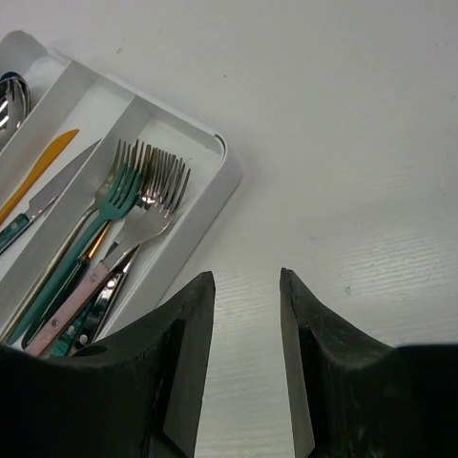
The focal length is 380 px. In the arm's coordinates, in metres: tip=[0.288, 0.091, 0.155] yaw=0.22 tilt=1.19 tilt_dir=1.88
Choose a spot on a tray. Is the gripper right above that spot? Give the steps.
Tray: at (210, 191)
Going straight down, the gripper lands at: (293, 312)
Offset right in the picture ≈ -0.051 m
Offset up in the picture ≈ 0.083 m
Picture right, in the arm's axes = (cos(yaw), sin(yaw)) = (cos(0.22), sin(0.22)) = (0.976, 0.218)
Picture up, in the arm's axes = (-sin(yaw), cos(yaw)) = (-0.218, 0.976)
Move = offset right * picture right + offset up * picture up = -0.051 * (0.976, 0.218) + 0.083 * (-0.218, 0.976) = (-0.068, 0.070) m
New position = tip + move = (0.288, 0.091) + (-0.068, 0.070) = (0.220, 0.161) m
Length of the move = sqrt((-0.068)^2 + 0.070^2) = 0.098 m
Lined up (within 0.02 m)? 0.098 >= 0.02, so no
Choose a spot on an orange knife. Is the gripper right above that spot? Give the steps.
Orange knife: at (31, 177)
Going straight down, the gripper lands at: (293, 312)
Offset right in the picture ≈ -0.231 m
Offset up in the picture ≈ 0.125 m
Picture right, in the arm's axes = (cos(yaw), sin(yaw)) = (cos(0.22), sin(0.22)) = (0.976, 0.218)
Picture up, in the arm's axes = (-sin(yaw), cos(yaw)) = (-0.218, 0.976)
Move = offset right * picture right + offset up * picture up = -0.231 * (0.976, 0.218) + 0.125 * (-0.218, 0.976) = (-0.253, 0.072) m
New position = tip + move = (0.288, 0.091) + (-0.253, 0.072) = (0.035, 0.163) m
Length of the move = sqrt((-0.253)^2 + 0.072^2) = 0.263 m
Lined up (within 0.02 m)? 0.263 >= 0.02, so no
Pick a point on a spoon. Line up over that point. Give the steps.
Spoon: at (0, 100)
Going straight down, the gripper lands at: (293, 312)
Offset right in the picture ≈ -0.253 m
Offset up in the picture ≈ 0.192 m
Picture right, in the arm's axes = (cos(yaw), sin(yaw)) = (cos(0.22), sin(0.22)) = (0.976, 0.218)
Picture up, in the arm's axes = (-sin(yaw), cos(yaw)) = (-0.218, 0.976)
Move = offset right * picture right + offset up * picture up = -0.253 * (0.976, 0.218) + 0.192 * (-0.218, 0.976) = (-0.289, 0.132) m
New position = tip + move = (0.288, 0.091) + (-0.289, 0.132) = (-0.001, 0.223) m
Length of the move = sqrt((-0.289)^2 + 0.132^2) = 0.318 m
Lined up before moving (within 0.02 m)? 0.318 >= 0.02, so no
